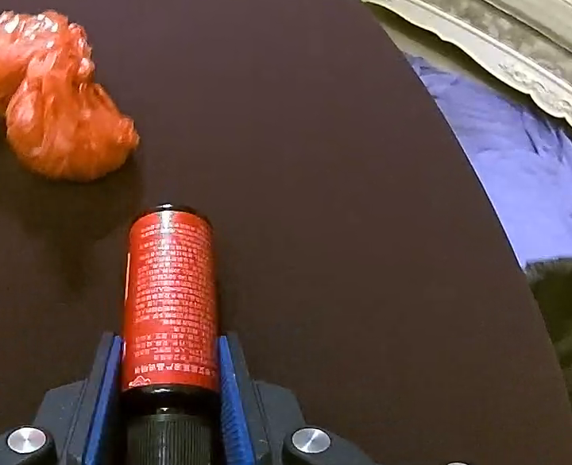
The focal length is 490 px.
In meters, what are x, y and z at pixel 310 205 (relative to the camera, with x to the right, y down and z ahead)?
(0.009, -0.009, 0.172)

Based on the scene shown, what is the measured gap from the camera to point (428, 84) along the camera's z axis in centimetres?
142.2

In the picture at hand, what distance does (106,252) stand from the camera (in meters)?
0.145

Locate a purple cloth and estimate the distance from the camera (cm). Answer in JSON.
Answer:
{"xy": [512, 159], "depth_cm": 126.0}

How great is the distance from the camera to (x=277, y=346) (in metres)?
0.135

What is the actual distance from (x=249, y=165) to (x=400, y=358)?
8.7cm

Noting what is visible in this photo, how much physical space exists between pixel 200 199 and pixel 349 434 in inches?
3.57

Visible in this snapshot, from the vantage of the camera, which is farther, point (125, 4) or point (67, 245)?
point (125, 4)

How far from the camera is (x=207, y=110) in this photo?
198 millimetres

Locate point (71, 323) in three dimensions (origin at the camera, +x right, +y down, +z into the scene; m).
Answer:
(-0.060, 0.026, 0.127)

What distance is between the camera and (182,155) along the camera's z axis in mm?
177

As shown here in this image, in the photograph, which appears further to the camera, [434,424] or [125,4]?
[125,4]

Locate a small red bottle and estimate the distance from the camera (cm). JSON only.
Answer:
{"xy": [170, 296], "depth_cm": 11.4}

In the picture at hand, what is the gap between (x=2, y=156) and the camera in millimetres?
163

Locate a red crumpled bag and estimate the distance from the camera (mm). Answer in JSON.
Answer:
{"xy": [52, 102], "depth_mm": 143}

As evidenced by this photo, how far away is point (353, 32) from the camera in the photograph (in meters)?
0.267

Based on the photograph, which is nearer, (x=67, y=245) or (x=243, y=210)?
(x=67, y=245)

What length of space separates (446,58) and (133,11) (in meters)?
1.513

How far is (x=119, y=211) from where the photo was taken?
156 millimetres

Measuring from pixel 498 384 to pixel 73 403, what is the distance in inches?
4.79
